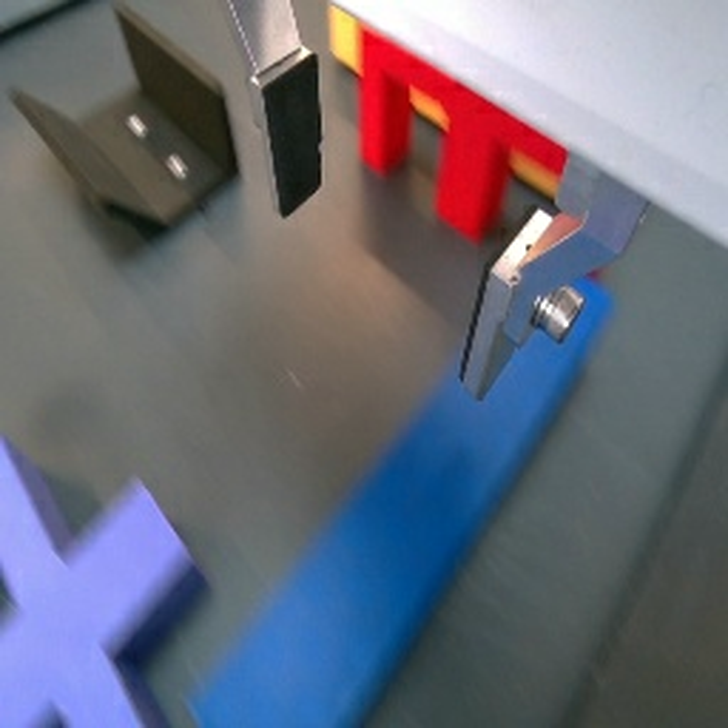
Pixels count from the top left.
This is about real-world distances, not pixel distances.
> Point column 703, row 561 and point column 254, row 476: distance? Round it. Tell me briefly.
Just about 0.18 m.
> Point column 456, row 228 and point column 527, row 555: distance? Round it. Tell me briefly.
Just about 0.15 m.
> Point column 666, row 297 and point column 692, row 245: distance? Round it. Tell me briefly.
Just about 0.04 m.
